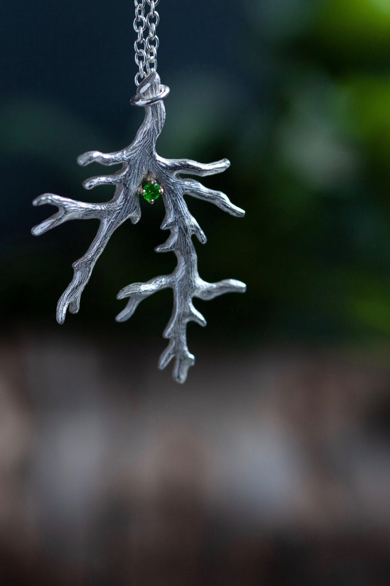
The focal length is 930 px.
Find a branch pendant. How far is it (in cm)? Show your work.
Location: (127, 207)
Edge pixels: (146, 75), (176, 380)
Apparent size = √((176 - 146)² + (380 - 75)²) = 306 px
Real size ≈ 4.2 cm
Distance from the camera = focal length × real size / apparent size = 930 × 4.2 / 306 = 12.8 cm
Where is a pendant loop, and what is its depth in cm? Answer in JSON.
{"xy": [151, 99], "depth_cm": 12.1}
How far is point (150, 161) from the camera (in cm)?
12.7
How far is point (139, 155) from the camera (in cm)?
12.6
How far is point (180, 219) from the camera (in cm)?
13.2
